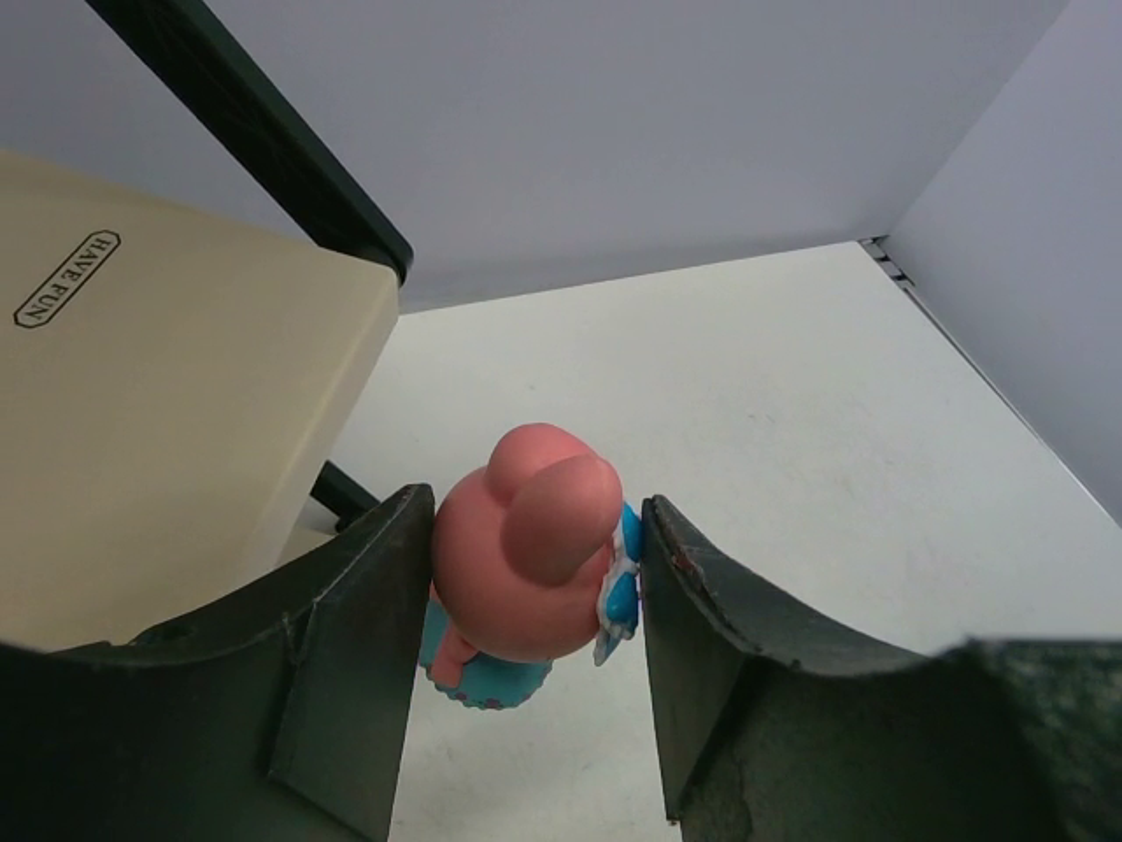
> How far is it from the pink rounded toy at pixel (528, 525) over to the beige board at pixel (188, 351)?
(A) 26.1cm
(B) 6.4cm
(C) 13.0cm
(C) 13.0cm
> Does the pink rounded toy measure less than 2cm from side to side?
(A) Yes
(B) No
(B) No
> I'd like the distance from the camera to the pink rounded toy.
(A) 12.0cm
(B) 7.8cm
(A) 12.0cm
